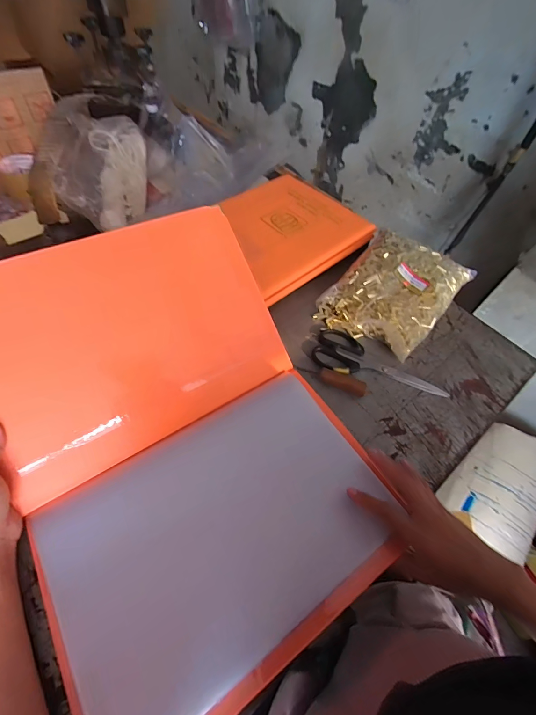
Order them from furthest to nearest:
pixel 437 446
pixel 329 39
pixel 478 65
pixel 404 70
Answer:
pixel 329 39 → pixel 404 70 → pixel 478 65 → pixel 437 446

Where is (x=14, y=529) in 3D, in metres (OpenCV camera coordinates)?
(-0.243, 0.165, 0.307)

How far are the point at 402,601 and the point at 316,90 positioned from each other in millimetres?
1450

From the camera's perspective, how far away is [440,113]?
856 millimetres

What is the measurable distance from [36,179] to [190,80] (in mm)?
1513

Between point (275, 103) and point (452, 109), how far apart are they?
2.574 feet

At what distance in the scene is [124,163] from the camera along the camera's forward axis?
2.006 feet

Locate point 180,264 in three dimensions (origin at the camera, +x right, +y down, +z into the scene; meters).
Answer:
(-0.116, -0.123, 0.423)

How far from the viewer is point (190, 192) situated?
59.4 cm

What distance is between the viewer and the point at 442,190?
3.077 feet

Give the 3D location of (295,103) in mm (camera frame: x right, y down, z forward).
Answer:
(108, -986, 1239)

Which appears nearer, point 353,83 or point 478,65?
point 478,65

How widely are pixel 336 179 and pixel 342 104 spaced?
233mm

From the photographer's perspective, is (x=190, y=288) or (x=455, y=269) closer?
(x=190, y=288)

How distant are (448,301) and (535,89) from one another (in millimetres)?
565

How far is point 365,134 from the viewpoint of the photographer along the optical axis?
1064 mm

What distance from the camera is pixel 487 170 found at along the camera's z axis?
32.60 inches

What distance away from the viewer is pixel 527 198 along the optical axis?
684 mm

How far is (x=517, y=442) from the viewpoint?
0.754 metres

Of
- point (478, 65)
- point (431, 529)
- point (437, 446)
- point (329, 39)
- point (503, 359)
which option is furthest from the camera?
point (329, 39)

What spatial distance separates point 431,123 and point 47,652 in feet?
4.149

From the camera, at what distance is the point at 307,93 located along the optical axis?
3.853ft
